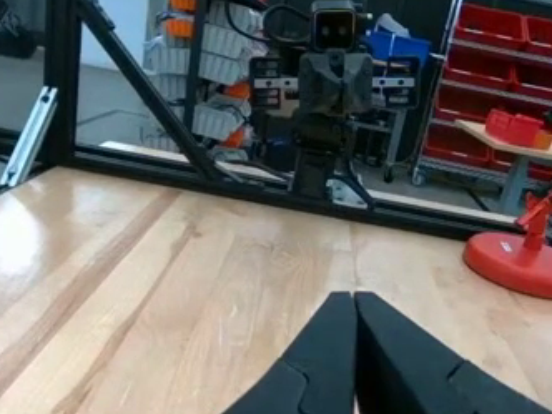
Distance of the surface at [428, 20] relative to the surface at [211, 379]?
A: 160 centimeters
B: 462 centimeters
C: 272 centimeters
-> B
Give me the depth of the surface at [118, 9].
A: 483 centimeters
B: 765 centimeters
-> A
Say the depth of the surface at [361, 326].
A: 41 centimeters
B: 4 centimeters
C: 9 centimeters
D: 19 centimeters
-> C
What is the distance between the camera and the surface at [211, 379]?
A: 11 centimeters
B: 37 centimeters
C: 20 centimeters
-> B
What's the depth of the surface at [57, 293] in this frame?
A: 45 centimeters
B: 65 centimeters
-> A
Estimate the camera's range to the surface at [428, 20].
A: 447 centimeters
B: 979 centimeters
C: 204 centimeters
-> A
